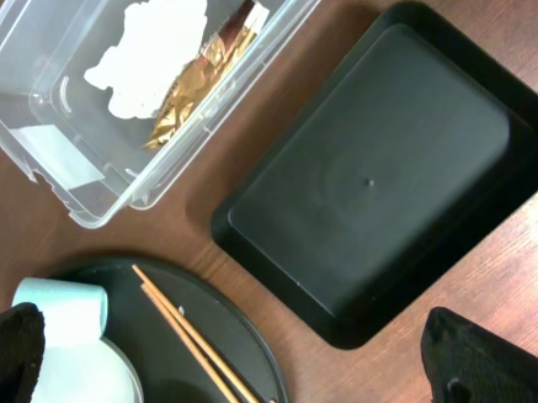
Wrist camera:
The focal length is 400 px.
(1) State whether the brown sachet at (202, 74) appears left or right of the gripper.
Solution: That's left.
